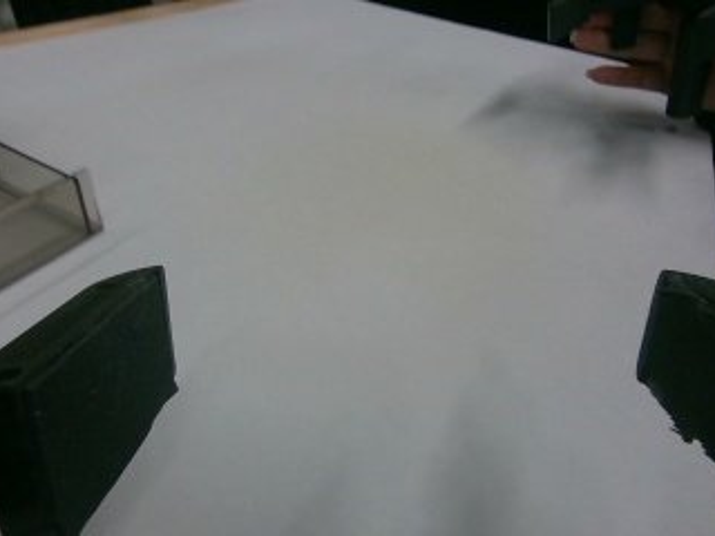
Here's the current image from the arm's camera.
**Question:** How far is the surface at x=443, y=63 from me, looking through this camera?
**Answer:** 45.3 cm

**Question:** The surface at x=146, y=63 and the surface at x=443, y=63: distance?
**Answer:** 25.8 cm

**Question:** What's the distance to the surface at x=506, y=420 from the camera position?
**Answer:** 16.4 cm

